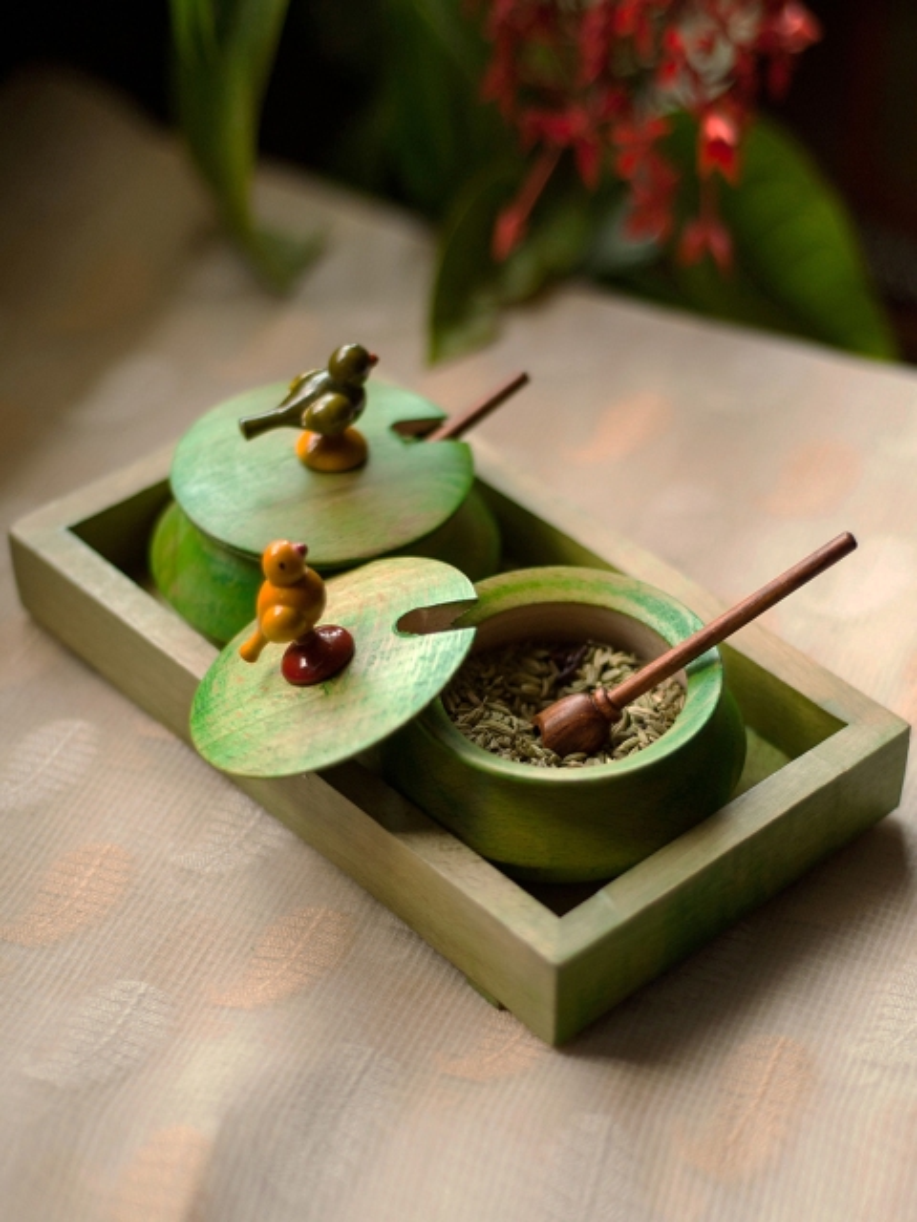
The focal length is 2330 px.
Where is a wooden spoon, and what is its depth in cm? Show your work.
Position in the image: (606, 707)
Edges: (545, 745), (854, 539)
Size in pixels = √((854 − 545)² + (745 − 539)²) = 371 px
Real size ≈ 8.6 cm
Depth = focal length × real size / size in pixels = 2330 × 8.6 / 371 = 54.0 cm
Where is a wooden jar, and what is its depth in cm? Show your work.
Position in the image: (575, 797)
Edges: (461, 839), (698, 625)
Size in pixels = √((698 − 461)² + (839 − 625)²) = 319 px
Real size ≈ 7.3 cm
Depth = focal length × real size / size in pixels = 2330 × 7.3 / 319 = 53.3 cm
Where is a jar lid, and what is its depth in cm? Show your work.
Position in the image: (319, 499)
Edges: (170, 480), (472, 480)
Size in pixels = 472 − 170 = 302 px
Real size ≈ 7.6 cm
Depth = focal length × real size / size in pixels = 2330 × 7.6 / 302 = 58.6 cm
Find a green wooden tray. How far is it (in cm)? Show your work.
Position in the image: (417, 856)
Edges: (20, 589), (807, 863)
Size in pixels = √((807 − 20)² + (863 − 589)²) = 833 px
Real size ≈ 19.8 cm
Depth = focal length × real size / size in pixels = 2330 × 19.8 / 833 = 55.4 cm
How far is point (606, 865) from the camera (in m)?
0.534
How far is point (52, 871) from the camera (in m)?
0.580
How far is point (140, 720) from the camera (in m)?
0.623
